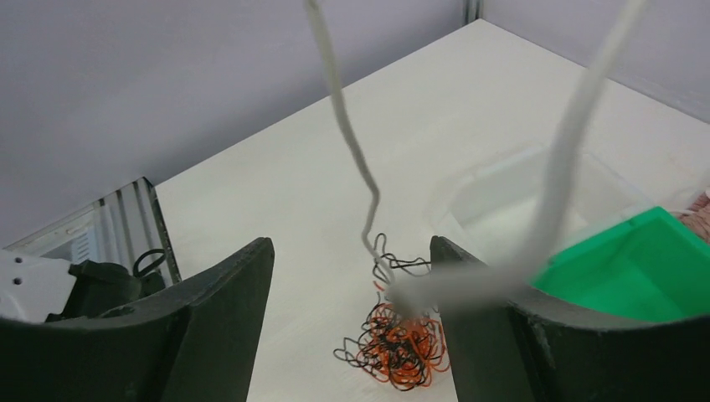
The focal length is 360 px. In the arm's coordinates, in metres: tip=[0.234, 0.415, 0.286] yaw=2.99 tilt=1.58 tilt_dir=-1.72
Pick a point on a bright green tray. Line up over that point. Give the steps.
Bright green tray: pixel (632, 274)
Where the gripper would land: (399, 391)
Error right in the image ≈ 0.256 m
Error up in the image ≈ 0.102 m
Image right, in the arm's axes = (cos(yaw), sin(yaw)) = (cos(2.99), sin(2.99)) = (-0.989, 0.151)
Image up, in the arm's axes = (-sin(yaw), cos(yaw)) = (-0.151, -0.989)
Move = error right × image right + error up × image up = 0.256 × (-0.989, 0.151) + 0.102 × (-0.151, -0.989) = (-0.269, -0.062) m
Target = tip + move = (0.234, 0.415) + (-0.269, -0.062) = (-0.035, 0.353) m
Distance to move = √((-0.269)² + (-0.062)²) = 0.276 m
Lined up to begin with (within 0.02 m)? 0.276 ≥ 0.02, so no
